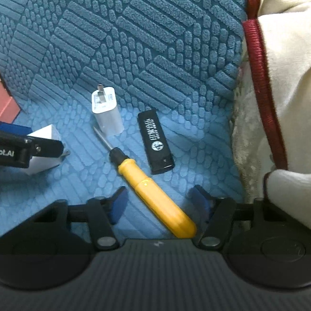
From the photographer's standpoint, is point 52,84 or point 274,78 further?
point 52,84

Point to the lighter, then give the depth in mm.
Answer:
(156, 143), 191 mm

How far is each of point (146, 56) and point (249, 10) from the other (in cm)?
11.6

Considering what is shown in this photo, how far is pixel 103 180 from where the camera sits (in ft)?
0.593

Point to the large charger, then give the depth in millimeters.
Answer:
(46,164), 183 millimeters

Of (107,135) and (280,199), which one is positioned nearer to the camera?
(280,199)

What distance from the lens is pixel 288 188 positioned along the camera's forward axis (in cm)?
6.3

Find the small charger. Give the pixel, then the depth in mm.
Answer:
(106, 112), 180 mm

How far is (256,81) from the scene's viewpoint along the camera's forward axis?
0.280 feet

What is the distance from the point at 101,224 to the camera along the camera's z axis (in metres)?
0.071

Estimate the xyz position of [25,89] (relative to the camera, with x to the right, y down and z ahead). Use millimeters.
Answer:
(-211, -104, 218)

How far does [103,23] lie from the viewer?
0.142 m

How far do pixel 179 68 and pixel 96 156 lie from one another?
0.439ft

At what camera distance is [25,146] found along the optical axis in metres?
0.112

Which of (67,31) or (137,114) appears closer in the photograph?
(67,31)

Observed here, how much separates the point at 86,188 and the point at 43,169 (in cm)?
6.7

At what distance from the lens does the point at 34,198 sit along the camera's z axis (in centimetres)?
17.1

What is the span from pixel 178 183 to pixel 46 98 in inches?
9.02

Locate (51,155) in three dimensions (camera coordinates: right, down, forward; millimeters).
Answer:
(-101, 1, 152)

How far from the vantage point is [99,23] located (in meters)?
0.142
